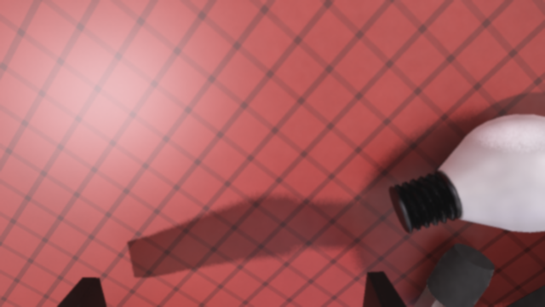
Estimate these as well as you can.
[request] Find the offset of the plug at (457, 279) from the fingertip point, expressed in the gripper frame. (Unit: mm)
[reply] Right 70 millimeters, up 6 millimeters, back 2 millimeters.
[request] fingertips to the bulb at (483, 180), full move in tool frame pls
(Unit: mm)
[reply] Right 62 millimeters, up 46 millimeters, back 12 millimeters.
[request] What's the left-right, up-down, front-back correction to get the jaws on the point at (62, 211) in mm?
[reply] Left 58 millimeters, up 22 millimeters, forward 16 millimeters.
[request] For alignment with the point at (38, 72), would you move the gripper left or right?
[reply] Left.
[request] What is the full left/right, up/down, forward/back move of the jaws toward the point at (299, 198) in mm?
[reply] Right 21 millimeters, up 27 millimeters, forward 13 millimeters.
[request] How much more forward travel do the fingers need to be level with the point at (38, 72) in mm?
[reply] 16 millimeters.
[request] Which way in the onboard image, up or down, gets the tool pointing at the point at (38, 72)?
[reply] Up.
